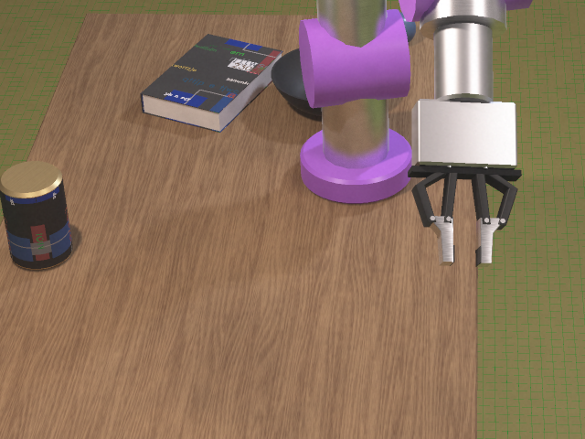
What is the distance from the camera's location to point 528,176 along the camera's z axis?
128.89 inches

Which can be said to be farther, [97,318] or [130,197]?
[130,197]

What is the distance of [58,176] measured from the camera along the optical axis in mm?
1891

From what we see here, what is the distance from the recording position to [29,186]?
1875 millimetres

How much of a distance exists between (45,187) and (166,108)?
1.144 ft

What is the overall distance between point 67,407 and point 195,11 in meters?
2.279

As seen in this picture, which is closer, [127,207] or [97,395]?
[97,395]

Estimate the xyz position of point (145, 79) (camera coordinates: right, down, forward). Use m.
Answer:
(-0.204, -0.195, 2.279)

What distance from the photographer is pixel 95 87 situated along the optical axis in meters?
2.266

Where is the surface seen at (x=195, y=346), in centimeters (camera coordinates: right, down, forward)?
(-10.7, 13.9, 180.2)

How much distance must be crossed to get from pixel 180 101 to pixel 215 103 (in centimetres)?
4.7

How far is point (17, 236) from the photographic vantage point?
1.900 m

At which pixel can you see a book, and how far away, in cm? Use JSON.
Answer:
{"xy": [211, 83], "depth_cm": 220.0}

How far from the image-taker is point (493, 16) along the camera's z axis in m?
1.521

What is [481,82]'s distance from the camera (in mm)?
1517

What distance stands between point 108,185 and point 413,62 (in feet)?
1.602

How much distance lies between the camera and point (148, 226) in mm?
1991

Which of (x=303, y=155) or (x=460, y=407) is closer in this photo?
(x=460, y=407)
